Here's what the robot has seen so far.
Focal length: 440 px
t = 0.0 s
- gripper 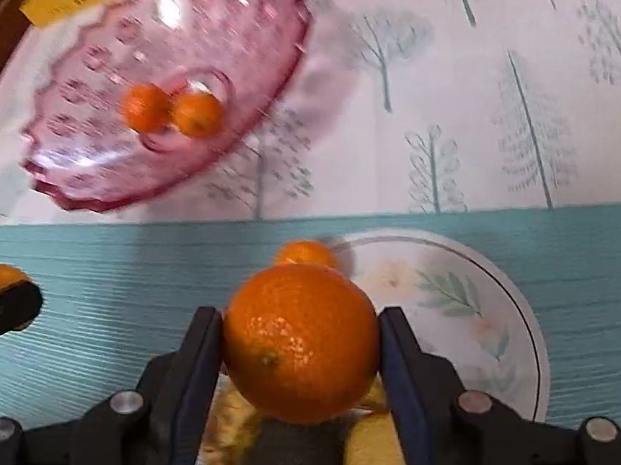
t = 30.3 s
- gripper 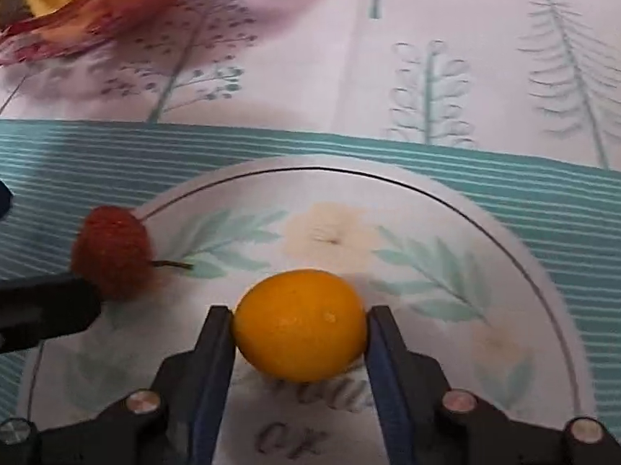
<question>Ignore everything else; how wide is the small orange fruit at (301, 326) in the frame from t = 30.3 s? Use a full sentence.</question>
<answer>The small orange fruit at (301, 326) in the frame from t = 30.3 s is roughly 3.4 cm across.</answer>
